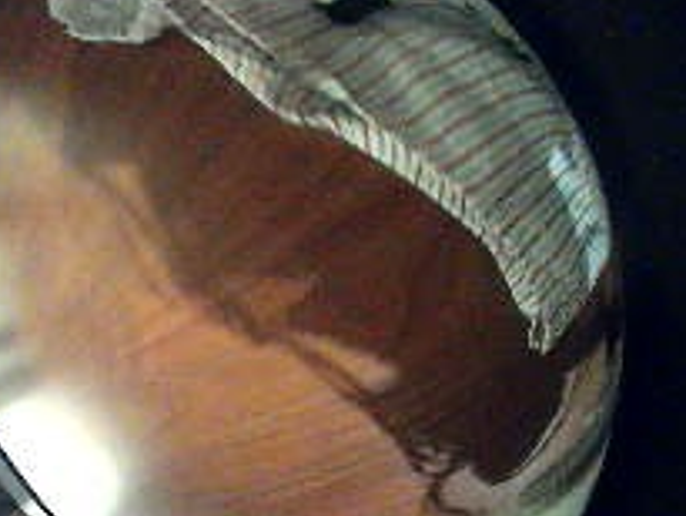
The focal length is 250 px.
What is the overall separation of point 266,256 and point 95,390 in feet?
0.346

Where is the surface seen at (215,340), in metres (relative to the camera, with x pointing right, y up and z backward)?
(-0.036, -0.024, -0.067)

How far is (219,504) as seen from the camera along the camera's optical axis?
7.5 cm

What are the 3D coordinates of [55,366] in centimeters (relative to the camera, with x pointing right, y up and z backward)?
(-14.0, -5.3, -6.0)

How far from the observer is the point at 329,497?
76mm

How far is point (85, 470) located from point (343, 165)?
0.237m

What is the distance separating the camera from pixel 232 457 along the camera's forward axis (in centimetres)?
7.2

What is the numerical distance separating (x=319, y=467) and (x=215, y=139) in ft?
0.357

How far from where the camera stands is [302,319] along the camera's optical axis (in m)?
0.068

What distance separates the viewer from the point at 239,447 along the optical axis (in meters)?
0.071

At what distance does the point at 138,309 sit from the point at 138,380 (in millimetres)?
32

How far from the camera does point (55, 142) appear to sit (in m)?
0.054

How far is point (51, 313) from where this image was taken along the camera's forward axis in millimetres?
58

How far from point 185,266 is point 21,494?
1109 millimetres

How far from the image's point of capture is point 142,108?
5.8 centimetres

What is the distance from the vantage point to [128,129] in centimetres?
5.8

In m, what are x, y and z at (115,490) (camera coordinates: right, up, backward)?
(-0.125, -0.158, -0.070)

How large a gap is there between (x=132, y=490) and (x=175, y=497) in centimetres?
4.2
